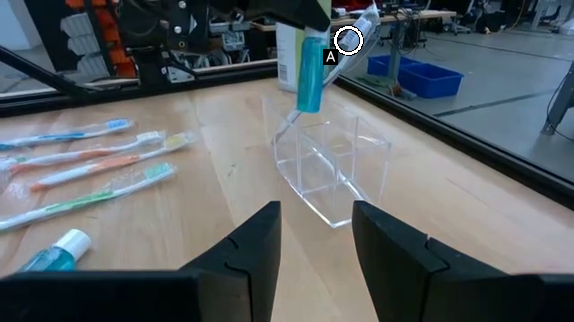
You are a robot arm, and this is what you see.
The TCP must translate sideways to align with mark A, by 0.053 m to the right.
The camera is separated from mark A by 0.308 m.
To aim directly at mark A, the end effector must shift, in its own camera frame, up.
